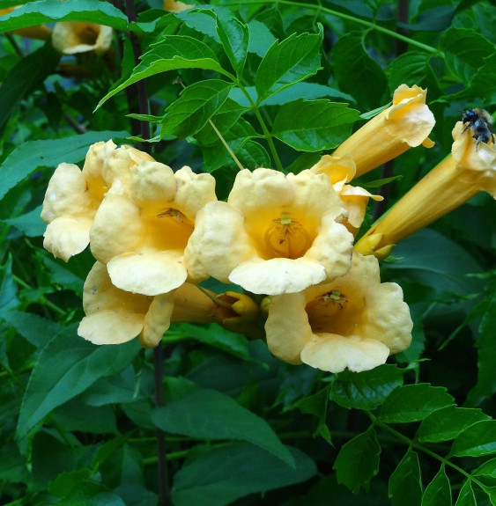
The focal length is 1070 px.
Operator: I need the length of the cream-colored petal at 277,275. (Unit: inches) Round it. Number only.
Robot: 1
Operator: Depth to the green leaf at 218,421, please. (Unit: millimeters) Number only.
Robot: 410
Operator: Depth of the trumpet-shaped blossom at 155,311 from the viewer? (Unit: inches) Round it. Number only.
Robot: 13
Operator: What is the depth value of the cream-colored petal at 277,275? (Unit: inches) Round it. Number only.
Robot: 12
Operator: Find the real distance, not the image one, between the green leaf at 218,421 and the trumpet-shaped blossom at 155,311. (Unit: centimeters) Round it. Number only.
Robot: 9
